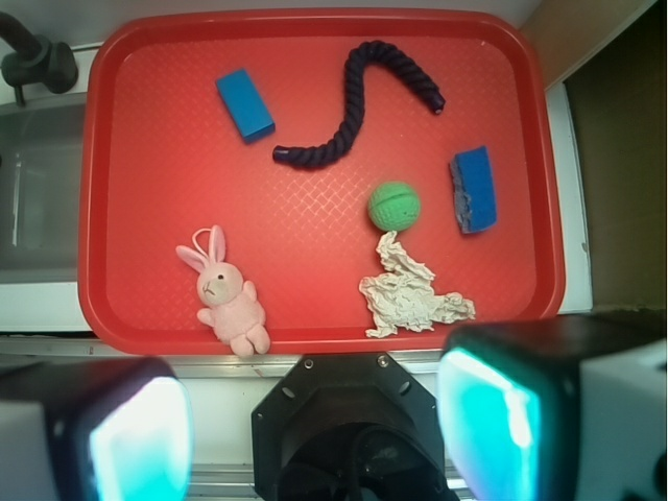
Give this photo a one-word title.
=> Assortment
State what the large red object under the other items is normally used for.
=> Carrying or holding items
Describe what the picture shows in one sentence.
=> A red tray seen from above holds a plush toy, a rope, a ball, two blue blocks and a crumpled pale piece of material, with gripper parts at the bottom edge.
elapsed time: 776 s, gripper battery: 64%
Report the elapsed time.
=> 776 s
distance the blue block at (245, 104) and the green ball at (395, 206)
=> About 15.0 centimeters.
